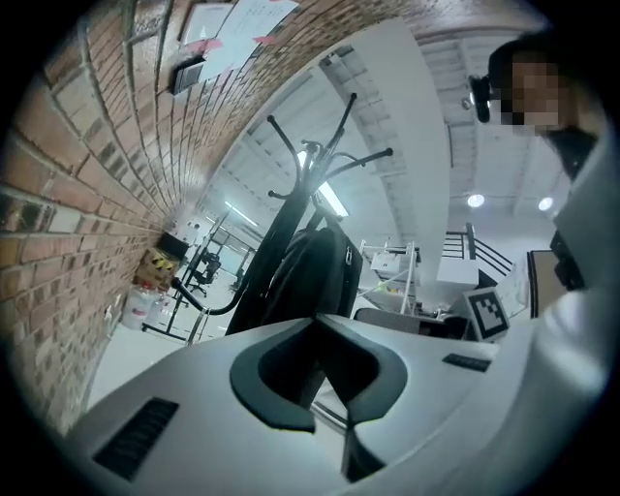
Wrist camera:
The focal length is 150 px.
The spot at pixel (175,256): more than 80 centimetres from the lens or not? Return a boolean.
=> true
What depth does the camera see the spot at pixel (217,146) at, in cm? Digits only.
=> 109.4
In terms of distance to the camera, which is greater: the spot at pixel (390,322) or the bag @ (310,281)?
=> bag @ (310,281)
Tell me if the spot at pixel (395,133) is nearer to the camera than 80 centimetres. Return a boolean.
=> false
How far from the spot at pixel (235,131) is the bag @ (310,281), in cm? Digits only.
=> 175.4
